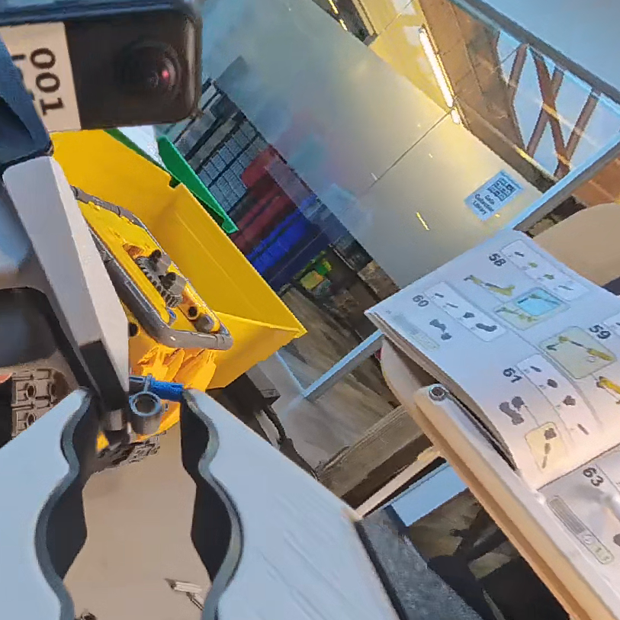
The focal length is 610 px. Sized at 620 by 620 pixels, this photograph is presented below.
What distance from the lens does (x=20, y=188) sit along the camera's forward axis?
14.7cm

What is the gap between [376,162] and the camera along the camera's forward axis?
5.038 m

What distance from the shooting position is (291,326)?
25.73 inches

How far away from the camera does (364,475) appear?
2716mm

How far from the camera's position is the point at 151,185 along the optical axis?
2.097 feet

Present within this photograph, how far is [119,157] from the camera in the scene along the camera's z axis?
0.570 meters

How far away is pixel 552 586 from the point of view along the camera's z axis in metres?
0.409

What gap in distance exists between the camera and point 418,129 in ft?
16.385
